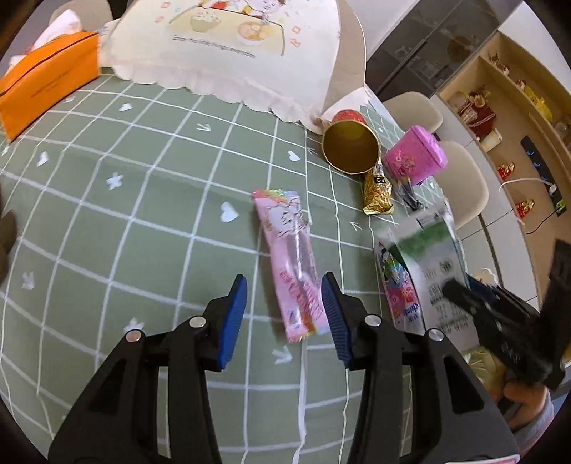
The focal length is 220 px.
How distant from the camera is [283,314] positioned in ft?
0.464

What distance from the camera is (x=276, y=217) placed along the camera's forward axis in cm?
16.9

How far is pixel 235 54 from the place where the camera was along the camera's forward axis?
0.213 meters

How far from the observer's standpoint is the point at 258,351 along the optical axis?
0.427 feet

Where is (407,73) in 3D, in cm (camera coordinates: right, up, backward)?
(89.9, 111.3, -109.6)

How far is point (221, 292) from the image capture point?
0.139m

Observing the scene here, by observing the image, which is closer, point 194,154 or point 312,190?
point 194,154

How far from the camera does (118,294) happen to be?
4.16 inches

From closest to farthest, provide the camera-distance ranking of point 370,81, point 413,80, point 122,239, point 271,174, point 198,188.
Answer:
point 122,239 < point 198,188 < point 271,174 < point 413,80 < point 370,81

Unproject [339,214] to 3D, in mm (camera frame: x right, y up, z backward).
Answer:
(59, 13, -224)

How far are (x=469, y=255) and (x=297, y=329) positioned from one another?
1105 millimetres

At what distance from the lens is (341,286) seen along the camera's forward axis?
0.185 m

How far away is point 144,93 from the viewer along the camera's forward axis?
18.4 centimetres

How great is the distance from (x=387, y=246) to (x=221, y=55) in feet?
0.996

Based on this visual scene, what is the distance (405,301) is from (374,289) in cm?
3.5

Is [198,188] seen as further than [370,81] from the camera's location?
No

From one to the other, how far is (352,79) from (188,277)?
0.506 m

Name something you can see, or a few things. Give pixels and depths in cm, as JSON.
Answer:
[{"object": "pink wrapper", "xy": [289, 261], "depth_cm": 15.6}, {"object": "green checked tablecloth", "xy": [143, 214], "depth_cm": 13.6}]
